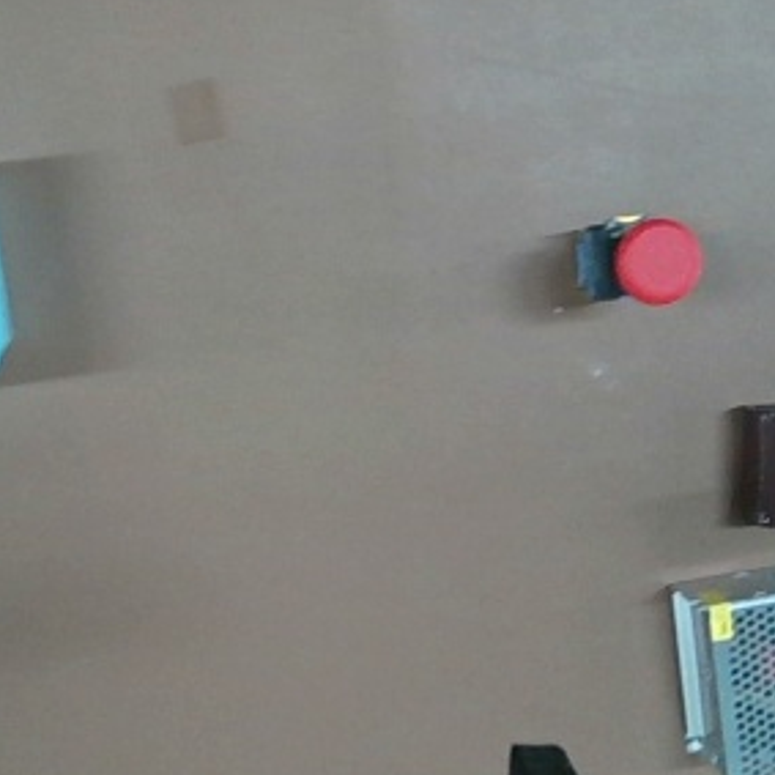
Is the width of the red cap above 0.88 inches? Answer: yes
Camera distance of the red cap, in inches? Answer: 18.7 inches
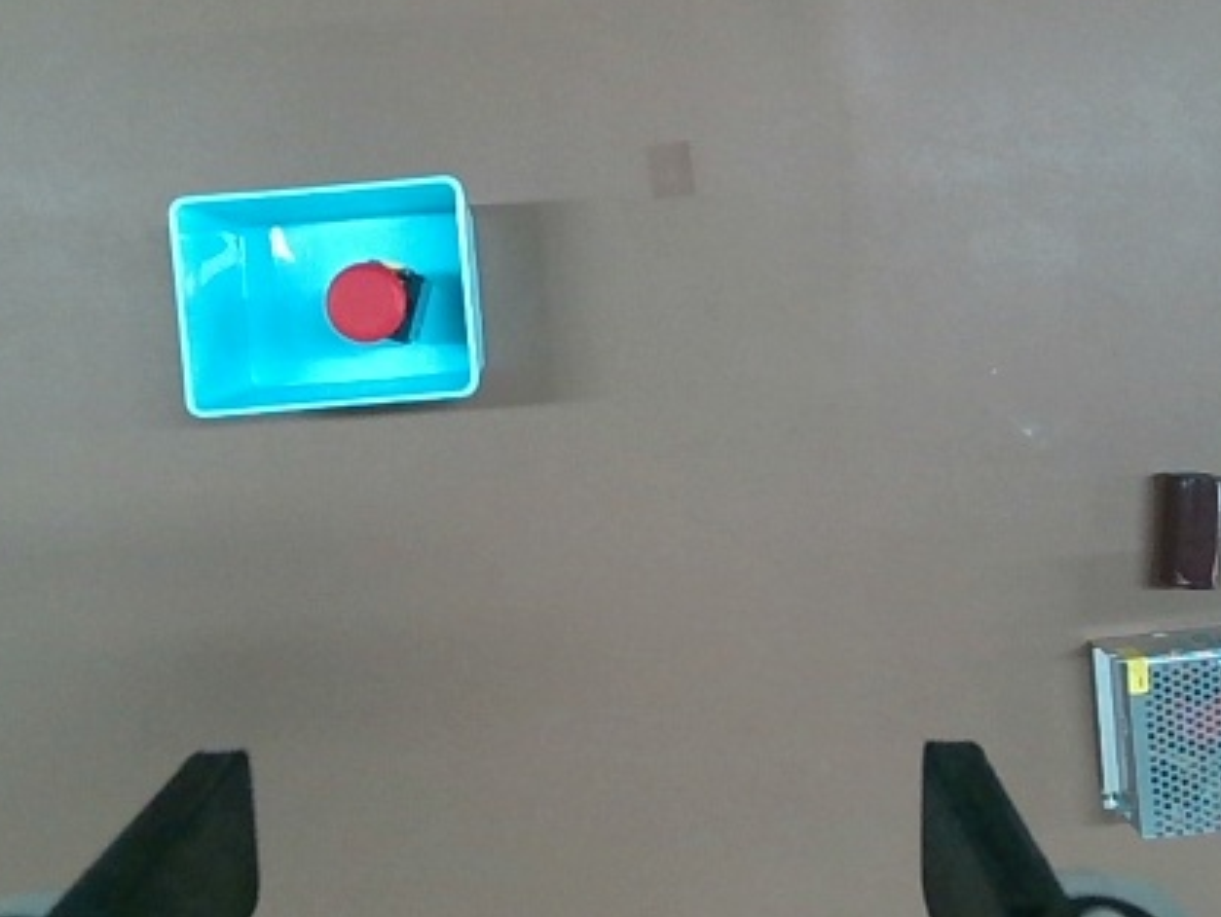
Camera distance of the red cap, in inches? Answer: 21.4 inches
